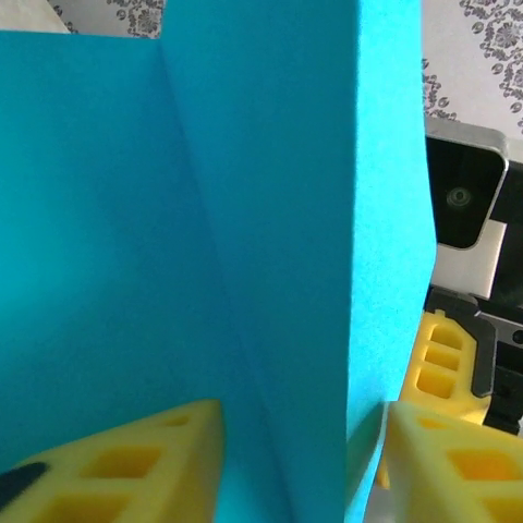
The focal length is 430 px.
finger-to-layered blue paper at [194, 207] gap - 2.3 inches
